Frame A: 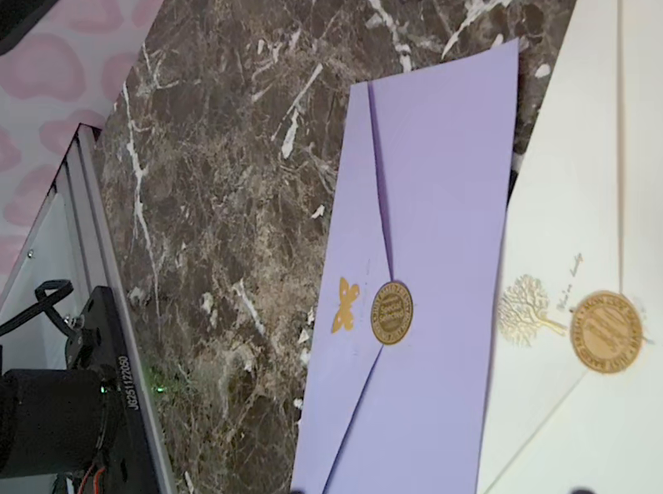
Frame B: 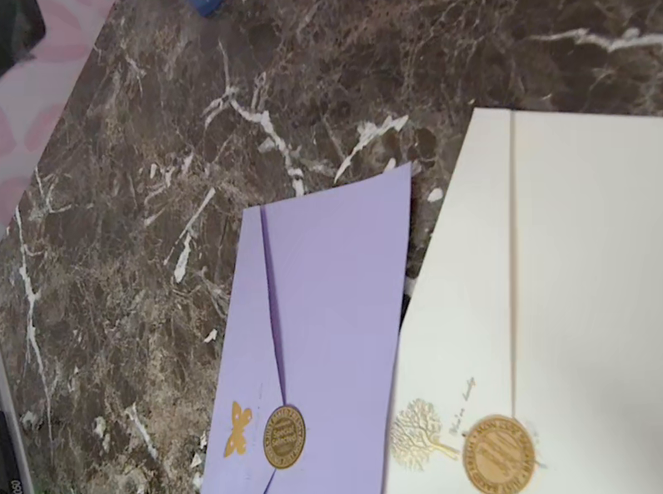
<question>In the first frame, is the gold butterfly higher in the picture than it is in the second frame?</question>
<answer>yes</answer>
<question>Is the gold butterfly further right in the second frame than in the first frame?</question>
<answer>no</answer>
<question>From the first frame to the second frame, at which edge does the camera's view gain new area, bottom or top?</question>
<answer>top</answer>
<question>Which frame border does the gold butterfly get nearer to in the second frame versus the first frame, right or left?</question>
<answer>left</answer>
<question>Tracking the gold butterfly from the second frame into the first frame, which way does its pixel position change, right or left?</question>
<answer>right</answer>
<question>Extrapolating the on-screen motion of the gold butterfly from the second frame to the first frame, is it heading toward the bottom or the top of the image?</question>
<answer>the top</answer>
